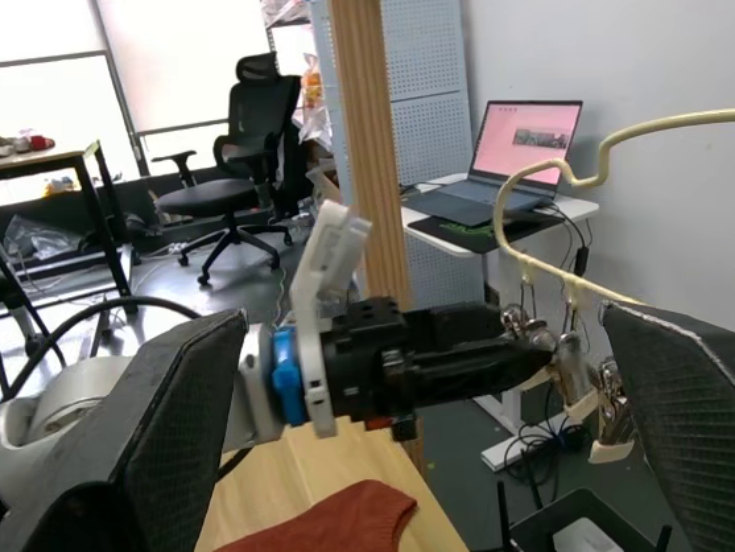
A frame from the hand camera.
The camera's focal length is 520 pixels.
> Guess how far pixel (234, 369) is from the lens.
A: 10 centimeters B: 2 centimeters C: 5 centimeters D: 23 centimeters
A
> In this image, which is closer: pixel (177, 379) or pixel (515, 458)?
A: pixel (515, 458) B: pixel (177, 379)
B
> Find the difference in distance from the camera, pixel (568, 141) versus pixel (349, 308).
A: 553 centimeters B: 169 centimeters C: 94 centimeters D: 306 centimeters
C
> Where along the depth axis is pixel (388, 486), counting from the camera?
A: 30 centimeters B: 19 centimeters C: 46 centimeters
C
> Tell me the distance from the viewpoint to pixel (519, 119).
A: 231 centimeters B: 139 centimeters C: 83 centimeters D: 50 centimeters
B
